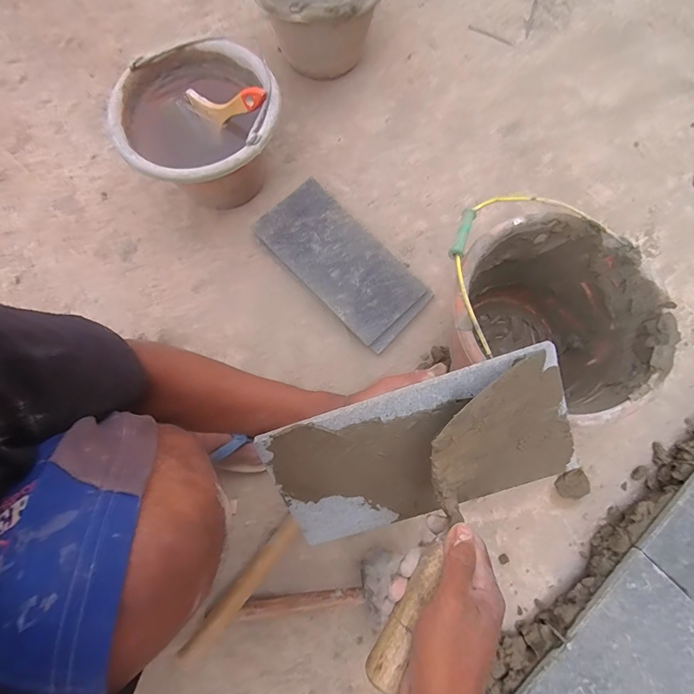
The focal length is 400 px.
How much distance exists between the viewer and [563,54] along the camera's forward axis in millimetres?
855

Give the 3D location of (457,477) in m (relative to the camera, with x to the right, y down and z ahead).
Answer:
(0.095, 0.112, 0.343)

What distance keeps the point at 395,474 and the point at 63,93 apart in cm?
98.5

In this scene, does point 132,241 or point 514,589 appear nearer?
point 514,589

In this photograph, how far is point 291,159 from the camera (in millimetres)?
789

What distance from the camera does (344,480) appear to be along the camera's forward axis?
414 millimetres

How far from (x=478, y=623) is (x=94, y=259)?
31.75 inches

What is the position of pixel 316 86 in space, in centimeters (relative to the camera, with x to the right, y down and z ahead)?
(-6.4, -54.4, 83.4)

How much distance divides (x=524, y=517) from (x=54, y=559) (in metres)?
0.640

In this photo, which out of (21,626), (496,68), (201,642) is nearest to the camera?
(21,626)

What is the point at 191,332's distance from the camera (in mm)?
705

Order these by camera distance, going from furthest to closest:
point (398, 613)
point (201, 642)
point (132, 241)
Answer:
point (132, 241), point (201, 642), point (398, 613)

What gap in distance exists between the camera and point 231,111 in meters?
0.639

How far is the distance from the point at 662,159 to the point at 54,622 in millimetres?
1090

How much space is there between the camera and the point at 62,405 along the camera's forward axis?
9.93 inches

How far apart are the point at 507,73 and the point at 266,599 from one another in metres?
1.069

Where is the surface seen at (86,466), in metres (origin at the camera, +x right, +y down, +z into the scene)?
(-0.140, 0.064, 0.215)

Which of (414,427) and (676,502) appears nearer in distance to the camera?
(414,427)

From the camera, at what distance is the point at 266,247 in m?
0.721

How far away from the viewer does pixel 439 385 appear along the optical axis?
379mm

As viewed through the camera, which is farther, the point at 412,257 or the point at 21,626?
the point at 412,257

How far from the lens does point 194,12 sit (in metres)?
0.872

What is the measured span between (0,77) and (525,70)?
3.542 feet
